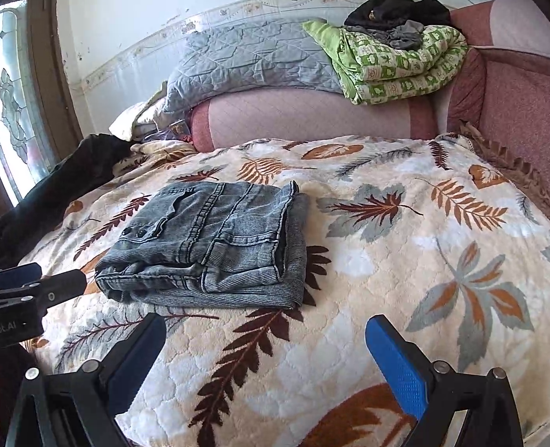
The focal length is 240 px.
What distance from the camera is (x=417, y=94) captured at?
0.516 m

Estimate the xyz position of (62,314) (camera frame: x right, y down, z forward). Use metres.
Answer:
(-0.275, 0.110, 0.204)

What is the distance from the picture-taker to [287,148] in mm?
585

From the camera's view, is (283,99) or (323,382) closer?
(323,382)

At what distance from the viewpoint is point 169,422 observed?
12.0 cm

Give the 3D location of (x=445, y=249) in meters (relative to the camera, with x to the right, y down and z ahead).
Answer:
(0.190, 0.024, 0.220)

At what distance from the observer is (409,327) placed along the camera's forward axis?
0.510ft

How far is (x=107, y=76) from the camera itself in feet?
2.883

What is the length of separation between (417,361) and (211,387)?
5.67 inches

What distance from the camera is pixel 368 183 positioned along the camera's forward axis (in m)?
0.367

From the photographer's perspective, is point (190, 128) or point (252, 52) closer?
point (252, 52)

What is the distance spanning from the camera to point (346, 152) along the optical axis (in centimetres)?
51.3

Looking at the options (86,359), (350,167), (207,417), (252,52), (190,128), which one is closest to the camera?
(207,417)

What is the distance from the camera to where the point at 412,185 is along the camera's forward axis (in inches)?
13.57

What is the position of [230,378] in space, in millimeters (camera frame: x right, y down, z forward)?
(-32, 112, 148)

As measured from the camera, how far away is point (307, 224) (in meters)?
0.299

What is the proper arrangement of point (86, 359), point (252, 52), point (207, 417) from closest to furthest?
point (207, 417) → point (86, 359) → point (252, 52)

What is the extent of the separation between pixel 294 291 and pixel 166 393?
136mm

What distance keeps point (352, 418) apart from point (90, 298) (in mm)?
306

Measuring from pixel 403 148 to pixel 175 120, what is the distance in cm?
71.3

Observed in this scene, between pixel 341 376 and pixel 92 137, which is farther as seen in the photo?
pixel 92 137

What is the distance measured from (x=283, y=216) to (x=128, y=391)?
0.701ft

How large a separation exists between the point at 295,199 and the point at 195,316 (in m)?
0.182
